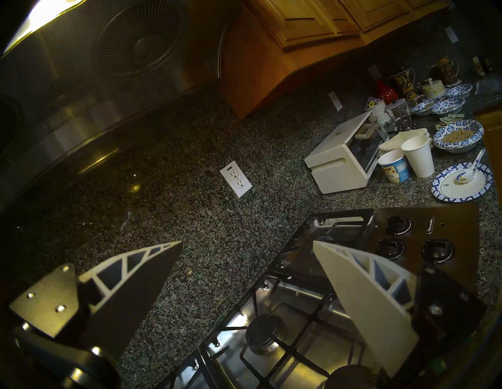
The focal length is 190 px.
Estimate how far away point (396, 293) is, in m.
0.061
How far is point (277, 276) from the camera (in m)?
0.530
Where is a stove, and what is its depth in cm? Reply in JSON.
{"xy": [288, 335], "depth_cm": 36.1}
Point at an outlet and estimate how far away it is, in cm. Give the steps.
Pixel: (232, 173)
Opposite edges: (226, 165), (245, 192)
Span in the image = sqrt((245 - 226)**2 + (192 - 165)**2) = 33 px
Physical span ~ 11.1 cm
Distance from the camera = focal length * physical span / span in the image = 190 * 11.1 / 33 = 63.9 cm
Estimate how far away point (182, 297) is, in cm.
51.4
